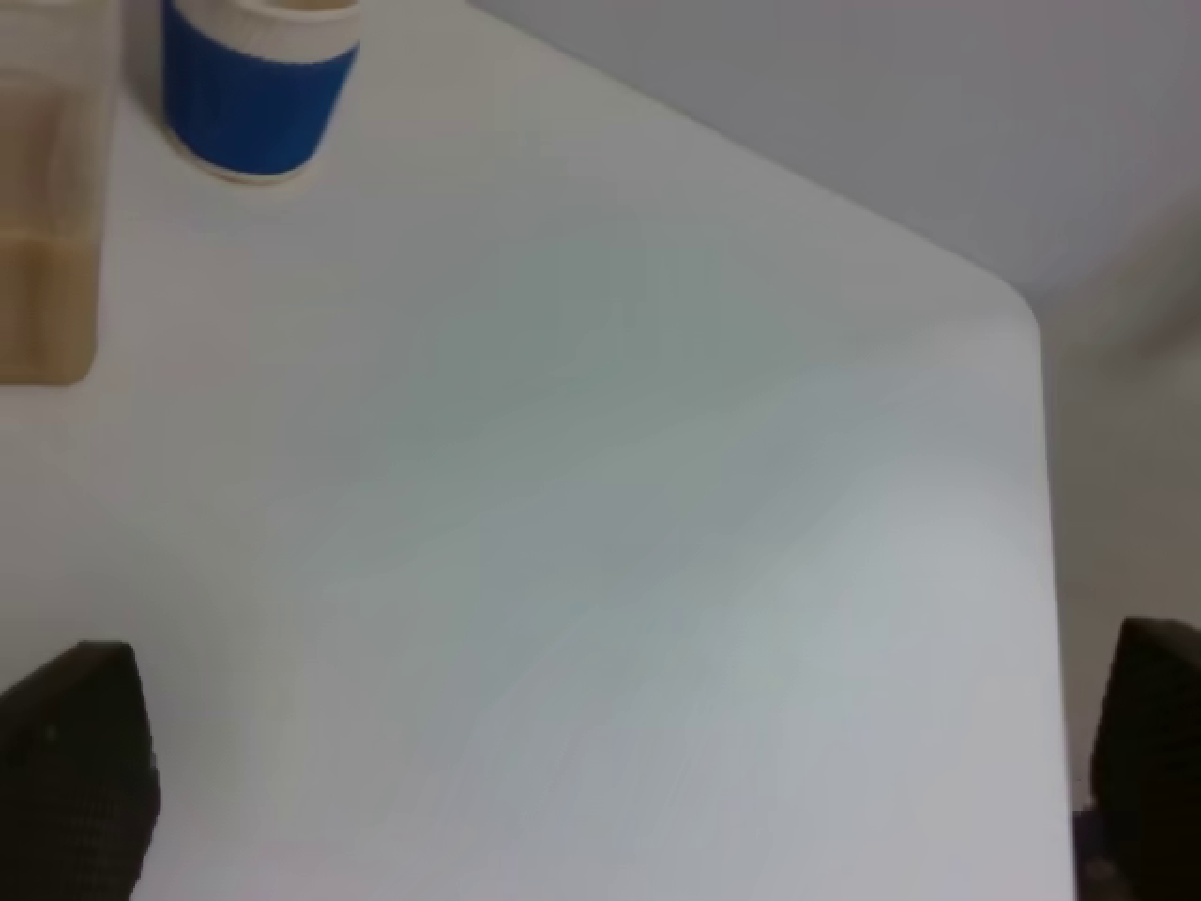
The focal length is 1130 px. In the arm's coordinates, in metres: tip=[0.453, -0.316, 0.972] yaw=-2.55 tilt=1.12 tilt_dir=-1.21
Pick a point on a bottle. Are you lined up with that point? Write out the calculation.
Bottle: pixel (47, 226)
Going straight down, the gripper lands: below the image
Offset right in the image ≈ -0.097 m
Offset up in the image ≈ 0.176 m
Image right, in the arm's axes = (cos(yaw), sin(yaw)) = (cos(-2.55), sin(-2.55)) = (-0.830, -0.558)
Image up, in the arm's axes = (-sin(yaw), cos(yaw)) = (0.558, -0.830)
Move = offset right * image right + offset up * image up = -0.097 * (-0.830, -0.558) + 0.176 * (0.558, -0.830) = (0.179, -0.092) m
Target = tip + move = (0.453, -0.316) + (0.179, -0.092) = (0.632, -0.408) m
Distance to move = sqrt(0.179^2 + (-0.092)^2) = 0.201 m
Lined up (within 0.02 m)? 0.201 >= 0.02, so no
